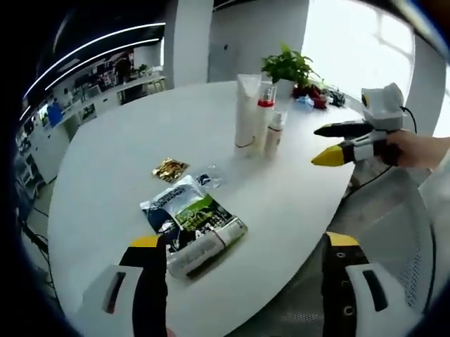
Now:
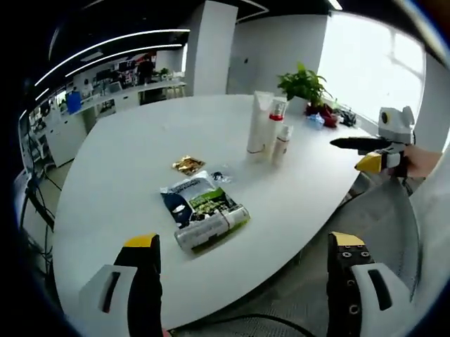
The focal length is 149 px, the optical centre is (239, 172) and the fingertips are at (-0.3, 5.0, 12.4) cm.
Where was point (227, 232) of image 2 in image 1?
[223, 250]
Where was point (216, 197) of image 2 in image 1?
[205, 207]
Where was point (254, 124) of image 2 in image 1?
[240, 114]
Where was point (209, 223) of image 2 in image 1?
[201, 244]
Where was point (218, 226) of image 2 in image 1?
[211, 248]
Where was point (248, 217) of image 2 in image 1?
[245, 229]
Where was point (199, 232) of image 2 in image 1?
[190, 258]
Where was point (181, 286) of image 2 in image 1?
[182, 316]
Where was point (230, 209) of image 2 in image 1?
[223, 221]
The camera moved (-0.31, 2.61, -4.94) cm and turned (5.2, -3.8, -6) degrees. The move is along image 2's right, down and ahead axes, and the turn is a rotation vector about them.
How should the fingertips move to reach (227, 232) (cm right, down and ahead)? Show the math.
Match in image 1: (223, 250)
Lens distortion: too large to triangulate
Depth ~ 23.6 cm
Right of the camera ~ -2.1 cm
Down from the camera ~ 10.1 cm
From the fingertips = (right, down, depth) - fingertips = (-2.1, 10.1, 23.6) - (-0.3, 5.0, 12.4) = (-1.8, 5.1, 11.2) cm
Between the fingers? no
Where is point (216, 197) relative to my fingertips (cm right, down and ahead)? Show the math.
Match in image 1: (205, 207)
Lens distortion: small
With the camera's turn undone = (205, 207) rotated by (-5.2, 3.8, 6) degrees = (210, 218)
Parallax in y = 218 - 197 = 21 px
Pixels from centre = 218 - 172 = 46 px
Depth = (focal length * move down - pixels from centre * move ahead) / parallax = (149 * 2.61 - 46 * (-4.94)) / 21 = (388.89 - (-227.24)) / 21 = 616.13 / 21 = 29.3 cm
Right of the camera ~ -4.7 cm
Down from the camera ~ 5.0 cm
From the fingertips = (right, down, depth) - fingertips = (-4.7, 5.0, 29.3) - (-0.3, 5.0, 12.4) = (-4.4, 0.0, 16.9) cm
Between the fingers? no
